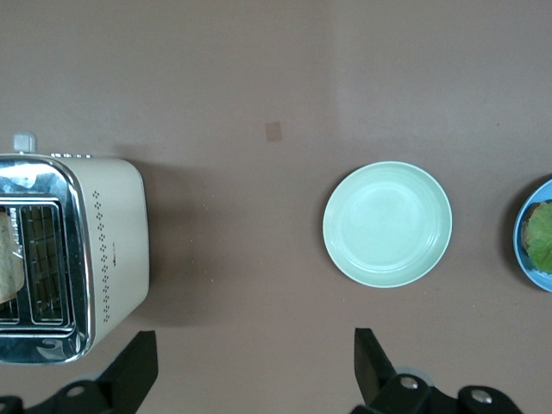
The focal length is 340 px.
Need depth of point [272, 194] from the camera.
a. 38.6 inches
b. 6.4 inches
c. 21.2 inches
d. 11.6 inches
c
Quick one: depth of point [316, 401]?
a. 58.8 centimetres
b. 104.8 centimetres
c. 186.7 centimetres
a
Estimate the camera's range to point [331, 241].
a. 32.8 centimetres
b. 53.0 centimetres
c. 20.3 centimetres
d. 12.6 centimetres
b
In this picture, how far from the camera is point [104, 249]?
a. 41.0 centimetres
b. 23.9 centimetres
a
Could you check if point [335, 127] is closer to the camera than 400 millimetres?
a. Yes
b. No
b
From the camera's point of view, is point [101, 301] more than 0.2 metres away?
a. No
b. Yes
b
